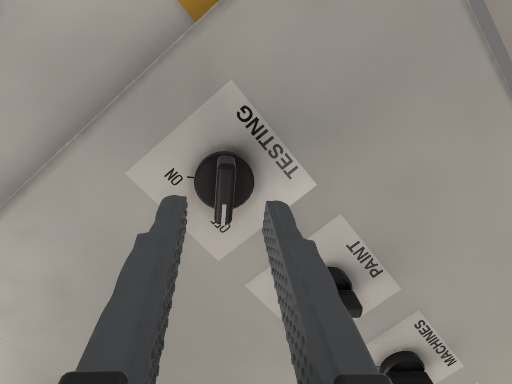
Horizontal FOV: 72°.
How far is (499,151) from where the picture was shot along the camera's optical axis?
0.226m

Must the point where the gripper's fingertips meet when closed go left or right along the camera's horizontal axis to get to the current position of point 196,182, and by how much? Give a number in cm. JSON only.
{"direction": "left", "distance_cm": 2.0}

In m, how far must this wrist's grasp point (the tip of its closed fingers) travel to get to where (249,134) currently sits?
0.059

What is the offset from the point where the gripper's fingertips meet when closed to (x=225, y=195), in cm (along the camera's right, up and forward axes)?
(-0.2, 0.9, 2.1)

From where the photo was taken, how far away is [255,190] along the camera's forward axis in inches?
8.60

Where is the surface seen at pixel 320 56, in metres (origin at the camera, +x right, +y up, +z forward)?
(0.036, 0.075, 0.193)

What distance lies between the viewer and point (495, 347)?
0.964 feet

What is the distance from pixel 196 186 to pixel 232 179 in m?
0.030

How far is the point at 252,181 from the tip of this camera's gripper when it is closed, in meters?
0.045

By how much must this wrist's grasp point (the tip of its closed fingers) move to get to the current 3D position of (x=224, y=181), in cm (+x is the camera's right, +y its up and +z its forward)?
(-0.2, 1.6, 1.8)

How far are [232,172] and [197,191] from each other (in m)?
0.033

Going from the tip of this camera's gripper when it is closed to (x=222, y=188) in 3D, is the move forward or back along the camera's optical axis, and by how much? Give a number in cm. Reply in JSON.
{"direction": "forward", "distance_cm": 1.9}

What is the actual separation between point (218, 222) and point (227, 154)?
0.039 m

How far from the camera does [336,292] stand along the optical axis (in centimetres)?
10.4

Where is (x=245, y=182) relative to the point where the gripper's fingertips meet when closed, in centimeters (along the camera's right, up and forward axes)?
(0.8, 1.6, 3.9)

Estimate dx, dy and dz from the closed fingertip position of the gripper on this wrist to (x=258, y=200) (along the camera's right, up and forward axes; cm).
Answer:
(1.6, 0.5, 5.4)

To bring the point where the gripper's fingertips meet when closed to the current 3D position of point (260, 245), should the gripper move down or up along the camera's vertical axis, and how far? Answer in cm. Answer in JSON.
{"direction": "down", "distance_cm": 2.5}

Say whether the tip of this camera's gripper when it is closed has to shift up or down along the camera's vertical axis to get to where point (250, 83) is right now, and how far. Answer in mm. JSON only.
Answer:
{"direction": "up", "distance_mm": 71}

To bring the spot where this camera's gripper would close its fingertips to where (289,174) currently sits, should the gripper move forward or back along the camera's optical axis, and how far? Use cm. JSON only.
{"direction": "forward", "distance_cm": 4.9}

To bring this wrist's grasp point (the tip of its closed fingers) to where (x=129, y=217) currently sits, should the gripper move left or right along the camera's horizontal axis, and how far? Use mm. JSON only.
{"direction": "left", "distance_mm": 64}
